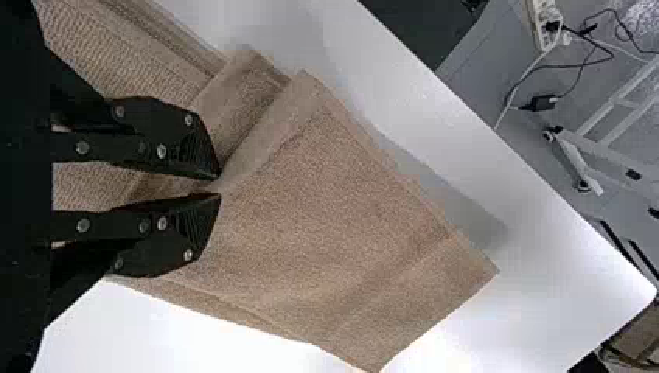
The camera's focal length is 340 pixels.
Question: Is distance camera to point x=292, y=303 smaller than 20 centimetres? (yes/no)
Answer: no

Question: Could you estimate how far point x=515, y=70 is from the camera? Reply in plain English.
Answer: Its depth is about 118 centimetres.

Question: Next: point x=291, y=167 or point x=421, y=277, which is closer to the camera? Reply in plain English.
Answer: Point x=291, y=167.

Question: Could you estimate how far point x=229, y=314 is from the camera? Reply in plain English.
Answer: Point x=229, y=314 sits about 27 centimetres away.

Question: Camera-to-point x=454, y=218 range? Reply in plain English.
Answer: 31 centimetres.

